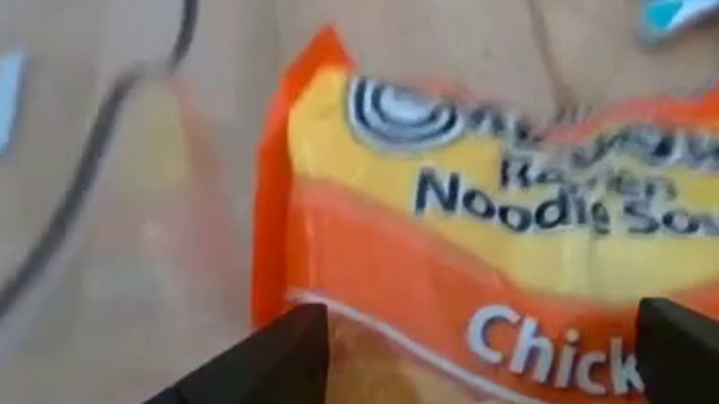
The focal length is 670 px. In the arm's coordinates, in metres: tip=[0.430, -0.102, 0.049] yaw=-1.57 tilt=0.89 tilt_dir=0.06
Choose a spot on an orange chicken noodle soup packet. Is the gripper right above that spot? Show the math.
Orange chicken noodle soup packet: at (595, 240)
Spot straight below the gripper: (476, 322)
Gap right in the picture ≈ 0.020 m
Gap up in the picture ≈ 0.013 m
Picture right, in the arm's axes = (cos(yaw), sin(yaw)) = (cos(-1.57), sin(-1.57)) = (0.001, -1.000)
Picture up, in the arm's axes = (-sin(yaw), cos(yaw)) = (1.000, 0.001)
Move = gap right * picture right + gap up * picture up = 0.020 * (0.001, -1.000) + 0.013 * (1.000, 0.001) = (0.013, -0.020) m
Target = tip + move = (0.430, -0.102) + (0.013, -0.020) = (0.443, -0.122) m
Distance to move = sqrt(0.013^2 + (-0.020)^2) = 0.024 m
Lined up (within 0.02 m)? 0.024 >= 0.02, so no
